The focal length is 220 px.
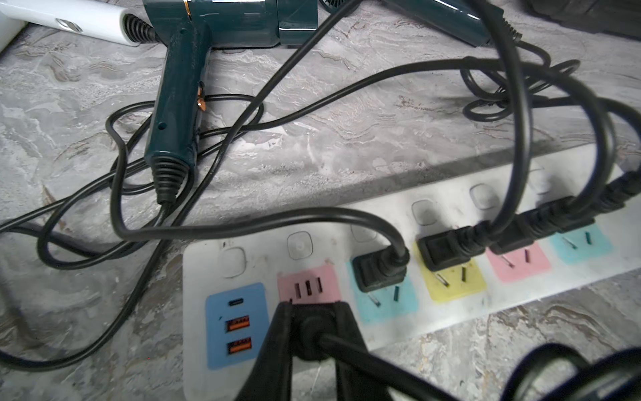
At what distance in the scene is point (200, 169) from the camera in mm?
193

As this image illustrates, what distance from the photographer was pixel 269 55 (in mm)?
243

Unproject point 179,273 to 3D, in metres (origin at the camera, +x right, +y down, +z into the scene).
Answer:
(-0.098, 0.057, 0.162)

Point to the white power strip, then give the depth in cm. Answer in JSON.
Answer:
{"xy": [447, 312], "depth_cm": 12.4}

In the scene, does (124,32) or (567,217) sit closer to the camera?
(567,217)

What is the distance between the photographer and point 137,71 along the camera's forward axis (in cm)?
23.8

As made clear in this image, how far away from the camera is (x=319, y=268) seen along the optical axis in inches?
5.29

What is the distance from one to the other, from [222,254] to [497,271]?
6.47 inches

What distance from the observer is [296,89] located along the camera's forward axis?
0.224 metres

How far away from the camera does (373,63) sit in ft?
0.776

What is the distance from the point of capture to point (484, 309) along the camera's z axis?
0.124m

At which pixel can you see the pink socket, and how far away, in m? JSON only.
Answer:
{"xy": [308, 285], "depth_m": 0.131}

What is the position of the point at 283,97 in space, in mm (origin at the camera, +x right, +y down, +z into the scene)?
(-32, -85, 221)

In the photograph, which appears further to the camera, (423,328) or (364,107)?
(364,107)

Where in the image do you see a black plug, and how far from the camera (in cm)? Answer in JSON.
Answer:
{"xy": [313, 332], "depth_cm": 7.8}

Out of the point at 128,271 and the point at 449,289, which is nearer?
the point at 449,289

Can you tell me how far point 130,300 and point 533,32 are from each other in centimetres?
45.0

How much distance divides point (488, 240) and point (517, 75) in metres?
0.065

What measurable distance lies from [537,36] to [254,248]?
36.2 cm

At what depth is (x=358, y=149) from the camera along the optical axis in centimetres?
19.8
